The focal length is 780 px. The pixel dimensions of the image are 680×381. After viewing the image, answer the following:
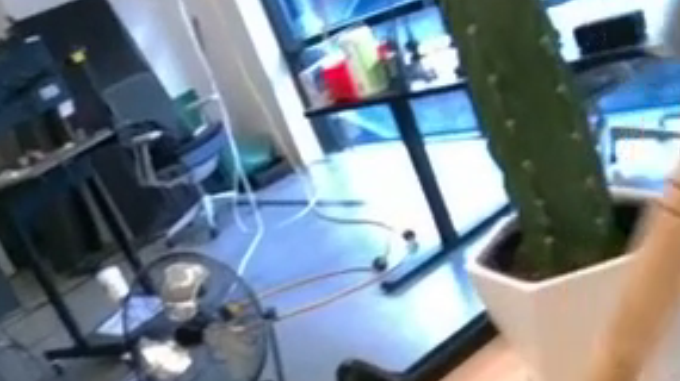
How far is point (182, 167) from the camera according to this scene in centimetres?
473.1

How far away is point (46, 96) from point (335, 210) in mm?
1708

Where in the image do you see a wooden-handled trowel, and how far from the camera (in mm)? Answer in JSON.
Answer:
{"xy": [664, 265], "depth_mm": 235}

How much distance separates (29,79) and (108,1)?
1688 mm

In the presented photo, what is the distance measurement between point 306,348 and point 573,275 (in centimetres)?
248.8

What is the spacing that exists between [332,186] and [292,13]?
1.138 meters

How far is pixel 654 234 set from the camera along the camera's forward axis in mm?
234

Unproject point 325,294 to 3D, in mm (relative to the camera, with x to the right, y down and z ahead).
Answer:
(-67, 448, 3304)

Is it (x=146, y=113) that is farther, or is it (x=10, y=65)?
(x=146, y=113)

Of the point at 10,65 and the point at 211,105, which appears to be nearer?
the point at 10,65

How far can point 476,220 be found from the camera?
11.289ft

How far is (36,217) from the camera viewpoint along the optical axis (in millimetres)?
3604

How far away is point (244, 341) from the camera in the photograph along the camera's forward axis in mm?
2593

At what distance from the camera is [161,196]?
4581 mm

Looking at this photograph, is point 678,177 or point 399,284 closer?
point 678,177

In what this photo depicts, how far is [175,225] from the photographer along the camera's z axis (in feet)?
15.076

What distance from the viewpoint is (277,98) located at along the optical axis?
5192 mm

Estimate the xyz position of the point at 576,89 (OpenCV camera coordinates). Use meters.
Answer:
(0.145, -0.061, 0.507)
